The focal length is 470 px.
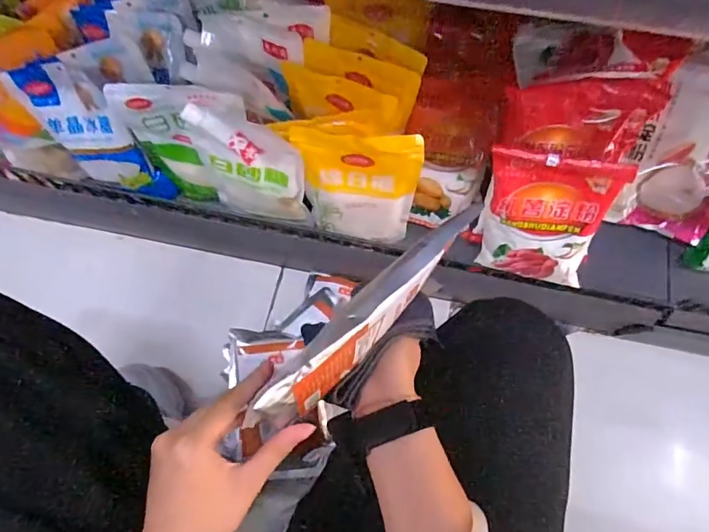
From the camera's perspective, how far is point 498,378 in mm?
434

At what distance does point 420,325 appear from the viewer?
41.3cm

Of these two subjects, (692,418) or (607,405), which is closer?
(692,418)

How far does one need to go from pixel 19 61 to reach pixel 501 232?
2.005 feet

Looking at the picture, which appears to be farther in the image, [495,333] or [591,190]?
[591,190]

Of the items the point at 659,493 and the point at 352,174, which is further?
the point at 659,493

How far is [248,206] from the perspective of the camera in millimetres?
649

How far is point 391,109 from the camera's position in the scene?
1.701ft

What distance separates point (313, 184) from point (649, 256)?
48.2 centimetres

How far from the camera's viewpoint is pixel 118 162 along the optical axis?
62.1cm

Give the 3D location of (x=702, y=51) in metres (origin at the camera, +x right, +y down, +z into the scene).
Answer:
(0.443, -0.273, 0.593)

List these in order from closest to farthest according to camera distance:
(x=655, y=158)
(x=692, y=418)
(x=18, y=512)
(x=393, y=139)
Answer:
(x=18, y=512) < (x=393, y=139) < (x=655, y=158) < (x=692, y=418)

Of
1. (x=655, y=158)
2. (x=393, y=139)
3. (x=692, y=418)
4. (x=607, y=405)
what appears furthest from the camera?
(x=607, y=405)

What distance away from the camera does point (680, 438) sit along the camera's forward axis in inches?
29.74

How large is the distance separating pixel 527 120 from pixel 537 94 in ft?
0.09

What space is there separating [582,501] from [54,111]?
3.421ft

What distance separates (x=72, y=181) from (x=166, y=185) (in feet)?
0.51

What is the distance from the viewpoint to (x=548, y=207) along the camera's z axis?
0.53 meters

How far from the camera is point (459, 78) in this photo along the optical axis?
1.943ft

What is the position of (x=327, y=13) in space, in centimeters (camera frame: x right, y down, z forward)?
(-3.2, -30.0, 55.4)

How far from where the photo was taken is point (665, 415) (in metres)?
0.78

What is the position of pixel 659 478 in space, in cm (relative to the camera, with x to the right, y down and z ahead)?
(50.2, 34.9, 76.6)

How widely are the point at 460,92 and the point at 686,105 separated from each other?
284mm
